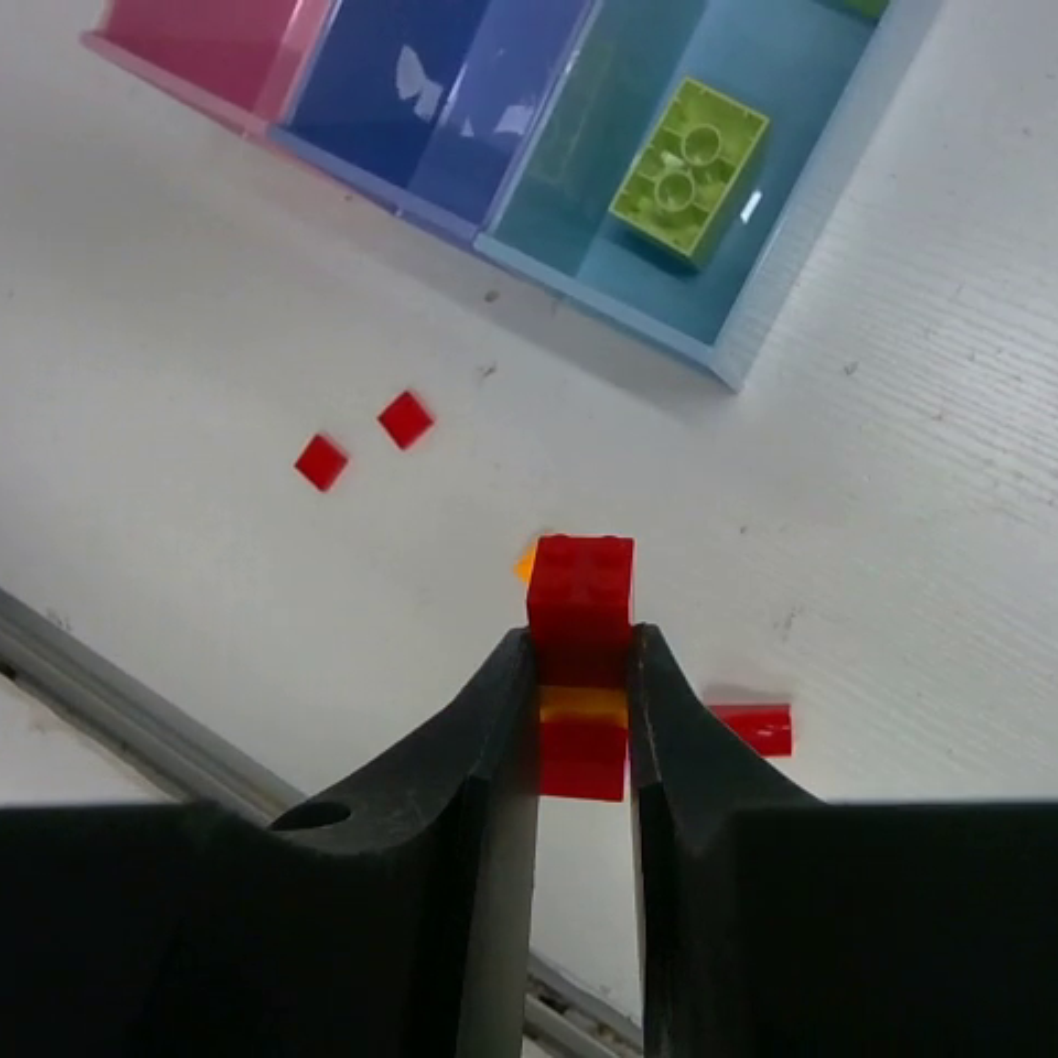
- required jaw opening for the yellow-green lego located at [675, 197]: 3.5 cm
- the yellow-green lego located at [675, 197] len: 5.0 cm
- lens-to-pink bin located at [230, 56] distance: 31.1 cm
